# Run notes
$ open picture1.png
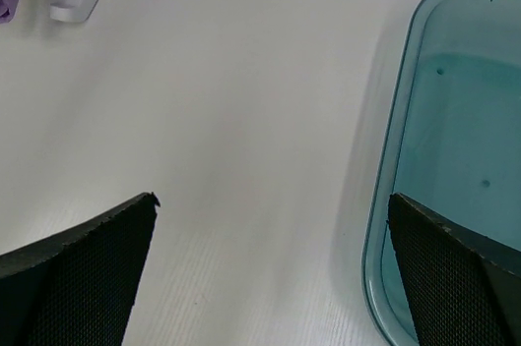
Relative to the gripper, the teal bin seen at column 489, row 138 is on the right.
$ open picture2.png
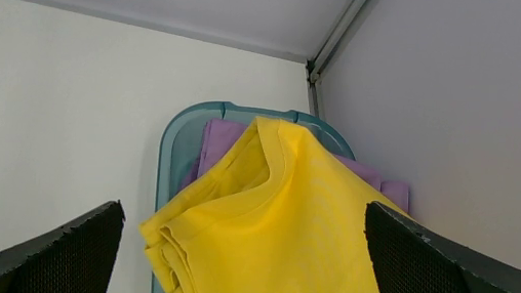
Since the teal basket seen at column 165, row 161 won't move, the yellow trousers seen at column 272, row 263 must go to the left in the image to meet it.
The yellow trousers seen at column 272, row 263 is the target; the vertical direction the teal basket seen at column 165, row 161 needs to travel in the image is down.
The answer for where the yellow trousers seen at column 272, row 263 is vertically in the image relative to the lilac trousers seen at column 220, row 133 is down.
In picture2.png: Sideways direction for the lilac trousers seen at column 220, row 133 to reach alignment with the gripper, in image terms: right.
